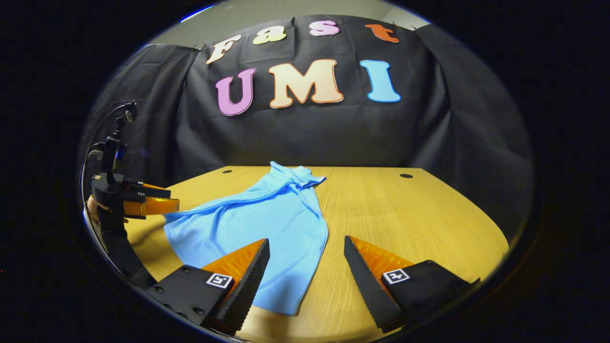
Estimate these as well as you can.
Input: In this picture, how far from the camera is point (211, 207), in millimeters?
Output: roughly 319 mm
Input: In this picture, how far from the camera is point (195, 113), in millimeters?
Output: roughly 735 mm
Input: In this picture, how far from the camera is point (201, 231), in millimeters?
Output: roughly 230 mm
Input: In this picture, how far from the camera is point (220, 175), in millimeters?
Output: roughly 663 mm
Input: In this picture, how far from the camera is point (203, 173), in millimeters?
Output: roughly 845 mm
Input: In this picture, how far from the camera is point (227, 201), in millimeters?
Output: roughly 353 mm
